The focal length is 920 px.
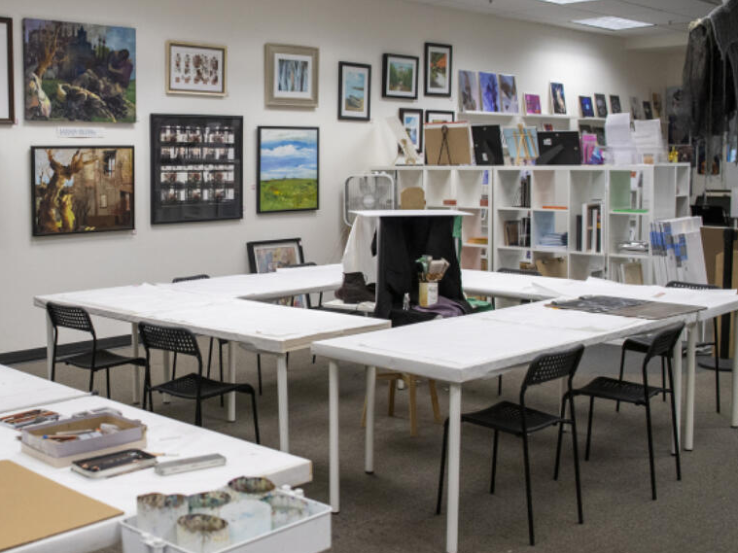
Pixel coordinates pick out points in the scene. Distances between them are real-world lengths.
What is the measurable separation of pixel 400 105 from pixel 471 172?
4.56 feet

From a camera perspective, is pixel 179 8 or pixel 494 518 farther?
pixel 179 8

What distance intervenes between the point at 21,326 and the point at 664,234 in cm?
493

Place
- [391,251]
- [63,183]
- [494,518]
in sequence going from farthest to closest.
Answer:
[63,183] > [391,251] > [494,518]

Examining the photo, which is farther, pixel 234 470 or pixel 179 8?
pixel 179 8

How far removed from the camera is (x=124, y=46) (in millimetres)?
7190

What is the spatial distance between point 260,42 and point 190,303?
390 cm

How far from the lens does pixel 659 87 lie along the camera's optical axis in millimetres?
13804

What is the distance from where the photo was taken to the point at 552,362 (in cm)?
377

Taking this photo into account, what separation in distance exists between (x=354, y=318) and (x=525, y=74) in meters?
7.53

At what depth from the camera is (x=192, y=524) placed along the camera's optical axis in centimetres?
183

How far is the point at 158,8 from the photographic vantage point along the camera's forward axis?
7435 millimetres

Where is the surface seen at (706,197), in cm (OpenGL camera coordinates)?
(382, 90, -1080)

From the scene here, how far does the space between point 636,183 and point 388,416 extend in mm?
3188

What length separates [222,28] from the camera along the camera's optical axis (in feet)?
26.0

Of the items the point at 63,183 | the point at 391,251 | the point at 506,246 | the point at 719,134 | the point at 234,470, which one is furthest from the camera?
the point at 506,246

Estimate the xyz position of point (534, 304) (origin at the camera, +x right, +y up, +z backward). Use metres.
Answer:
(0.89, -0.15, -5.05)

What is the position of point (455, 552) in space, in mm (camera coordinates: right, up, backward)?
(336, -1084, -3643)

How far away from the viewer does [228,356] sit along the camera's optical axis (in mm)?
7248

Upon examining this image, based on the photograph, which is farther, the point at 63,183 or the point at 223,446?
the point at 63,183

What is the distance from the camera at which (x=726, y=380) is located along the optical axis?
652cm

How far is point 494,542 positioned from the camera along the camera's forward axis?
3.79 m

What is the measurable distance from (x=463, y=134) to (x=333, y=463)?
528 centimetres
